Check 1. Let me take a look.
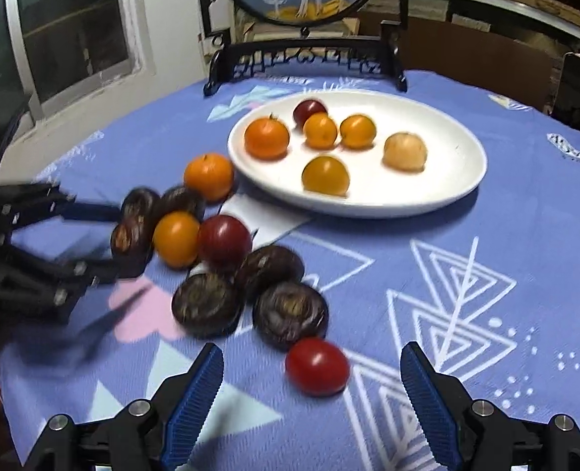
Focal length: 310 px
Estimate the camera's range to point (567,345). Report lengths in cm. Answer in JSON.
{"result_cm": 12.9}
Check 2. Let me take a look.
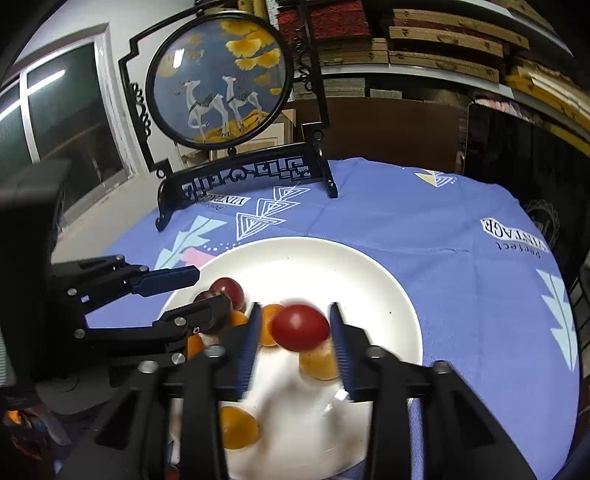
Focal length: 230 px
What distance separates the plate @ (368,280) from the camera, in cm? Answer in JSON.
{"result_cm": 22.6}
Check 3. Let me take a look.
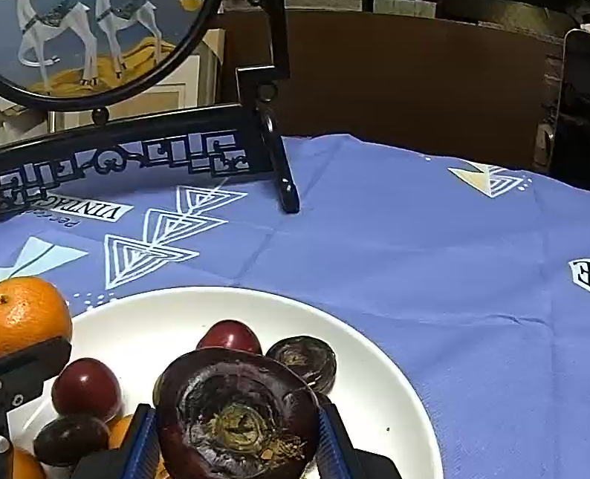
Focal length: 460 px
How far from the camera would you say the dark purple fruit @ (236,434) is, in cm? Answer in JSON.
{"result_cm": 10.1}
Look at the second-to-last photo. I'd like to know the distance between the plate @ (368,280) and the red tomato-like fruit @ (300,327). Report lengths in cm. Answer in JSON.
{"result_cm": 14.7}
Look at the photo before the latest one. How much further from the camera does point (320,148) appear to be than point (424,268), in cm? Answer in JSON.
{"result_cm": 17.0}
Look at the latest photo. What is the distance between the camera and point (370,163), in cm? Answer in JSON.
{"result_cm": 55.3}
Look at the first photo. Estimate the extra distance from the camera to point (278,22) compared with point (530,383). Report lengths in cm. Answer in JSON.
{"result_cm": 38.0}
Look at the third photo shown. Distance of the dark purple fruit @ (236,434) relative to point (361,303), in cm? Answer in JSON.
{"result_cm": 24.2}
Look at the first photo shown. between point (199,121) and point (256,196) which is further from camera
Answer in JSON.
{"result": "point (199,121)"}
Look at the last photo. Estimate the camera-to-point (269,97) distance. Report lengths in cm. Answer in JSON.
{"result_cm": 47.6}
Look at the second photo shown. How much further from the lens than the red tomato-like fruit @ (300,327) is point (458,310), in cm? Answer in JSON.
{"result_cm": 9.5}
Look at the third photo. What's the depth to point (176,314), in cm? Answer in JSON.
{"result_cm": 28.9}
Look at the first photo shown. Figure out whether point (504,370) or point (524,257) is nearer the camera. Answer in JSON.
{"result": "point (504,370)"}
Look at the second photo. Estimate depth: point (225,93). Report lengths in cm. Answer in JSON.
{"result_cm": 34.2}
